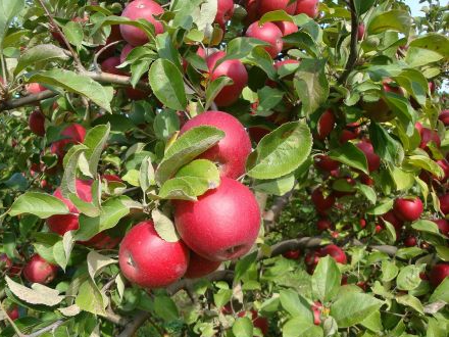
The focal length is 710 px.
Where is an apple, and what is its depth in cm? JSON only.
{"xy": [219, 222], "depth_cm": 63.6}
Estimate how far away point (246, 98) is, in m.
0.863
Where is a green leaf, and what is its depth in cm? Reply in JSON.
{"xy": [76, 85], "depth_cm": 69.4}
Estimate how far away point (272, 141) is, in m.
0.689
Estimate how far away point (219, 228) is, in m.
0.634
